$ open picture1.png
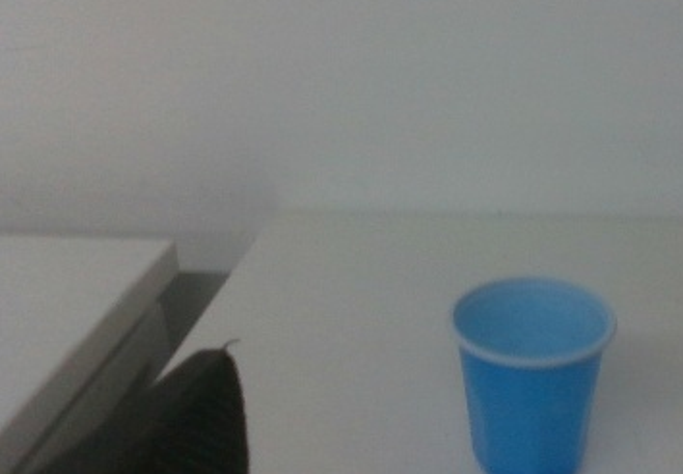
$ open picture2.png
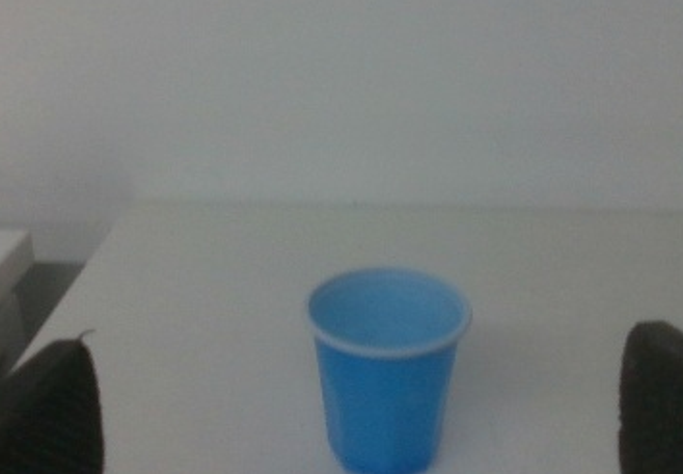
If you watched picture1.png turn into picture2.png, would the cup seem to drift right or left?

left

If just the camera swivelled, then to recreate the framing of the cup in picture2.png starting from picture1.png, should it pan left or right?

right

